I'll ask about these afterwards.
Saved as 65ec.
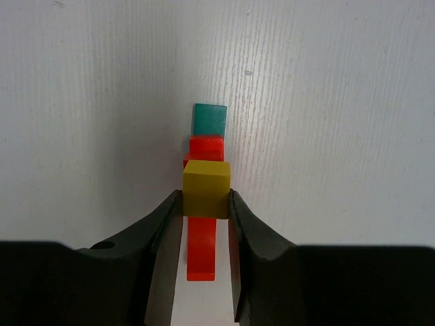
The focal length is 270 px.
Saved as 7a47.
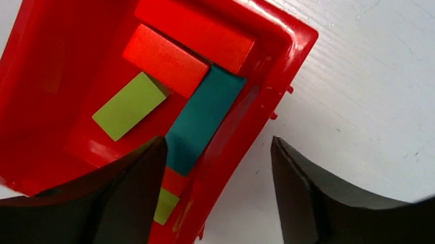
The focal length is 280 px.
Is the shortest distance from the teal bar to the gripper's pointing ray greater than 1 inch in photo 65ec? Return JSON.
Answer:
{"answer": false}
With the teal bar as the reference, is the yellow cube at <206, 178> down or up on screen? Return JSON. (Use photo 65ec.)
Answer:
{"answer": "down"}
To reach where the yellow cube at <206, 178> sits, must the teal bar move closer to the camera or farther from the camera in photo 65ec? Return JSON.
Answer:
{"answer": "closer"}
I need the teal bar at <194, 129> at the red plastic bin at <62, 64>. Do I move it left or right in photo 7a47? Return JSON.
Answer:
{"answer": "left"}
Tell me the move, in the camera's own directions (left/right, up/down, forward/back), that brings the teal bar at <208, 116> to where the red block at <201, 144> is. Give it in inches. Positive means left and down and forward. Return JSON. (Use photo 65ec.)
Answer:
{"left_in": 0.2, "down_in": 0.9, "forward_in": -0.8}
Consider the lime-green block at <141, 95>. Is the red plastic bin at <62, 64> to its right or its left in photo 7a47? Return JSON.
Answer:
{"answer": "left"}
